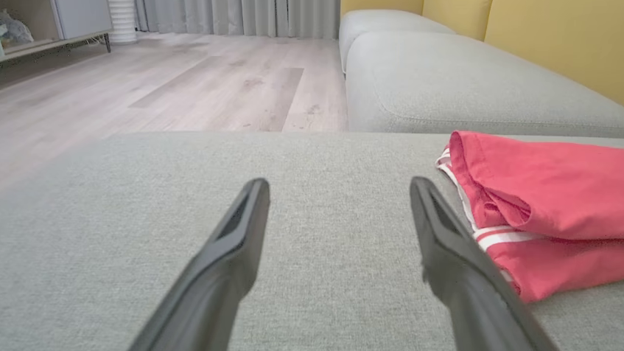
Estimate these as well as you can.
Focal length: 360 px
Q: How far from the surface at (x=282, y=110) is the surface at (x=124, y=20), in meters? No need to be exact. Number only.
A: 2.0
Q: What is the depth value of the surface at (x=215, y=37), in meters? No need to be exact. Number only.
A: 3.3
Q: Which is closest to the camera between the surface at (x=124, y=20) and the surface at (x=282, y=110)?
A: surface at (x=282, y=110)
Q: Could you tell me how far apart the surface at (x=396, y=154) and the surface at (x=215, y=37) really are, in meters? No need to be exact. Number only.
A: 3.4
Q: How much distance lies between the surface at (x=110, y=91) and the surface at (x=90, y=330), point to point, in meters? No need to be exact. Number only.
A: 1.9
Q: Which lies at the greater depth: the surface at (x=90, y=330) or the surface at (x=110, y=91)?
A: surface at (x=110, y=91)
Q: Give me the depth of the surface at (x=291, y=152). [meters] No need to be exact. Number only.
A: 0.4
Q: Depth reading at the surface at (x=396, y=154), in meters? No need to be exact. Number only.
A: 0.4
